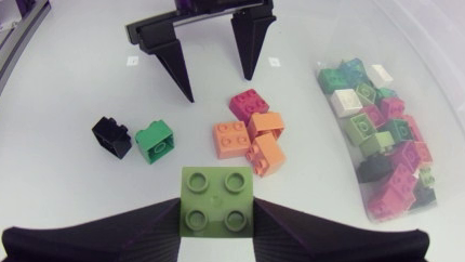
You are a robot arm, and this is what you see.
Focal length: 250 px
<question>how wide the orange brick @ 230,135 is? Reply in plain English.</question>
<answer>Roughly 3.4 centimeters.</answer>
<question>between the pink brick @ 247,103 and the lime green brick @ 215,217 which is further from camera
Reply in plain English.</question>
<answer>It would be the pink brick.</answer>
<question>please estimate depth for the orange brick @ 230,135
Reply in plain English.</question>
<answer>Depth: 24.3 centimeters.</answer>
